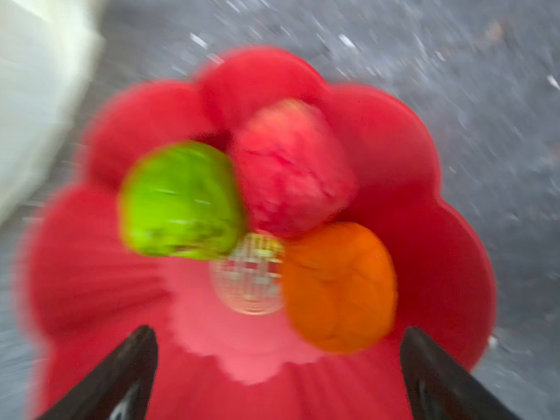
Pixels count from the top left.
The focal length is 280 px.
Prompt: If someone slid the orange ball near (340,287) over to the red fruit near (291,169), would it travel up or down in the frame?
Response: up

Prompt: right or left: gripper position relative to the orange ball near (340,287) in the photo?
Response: left

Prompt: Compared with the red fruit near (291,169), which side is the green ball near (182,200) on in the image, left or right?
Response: left

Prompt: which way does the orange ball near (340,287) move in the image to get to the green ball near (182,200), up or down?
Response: up

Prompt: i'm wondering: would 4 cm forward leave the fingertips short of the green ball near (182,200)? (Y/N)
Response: Y

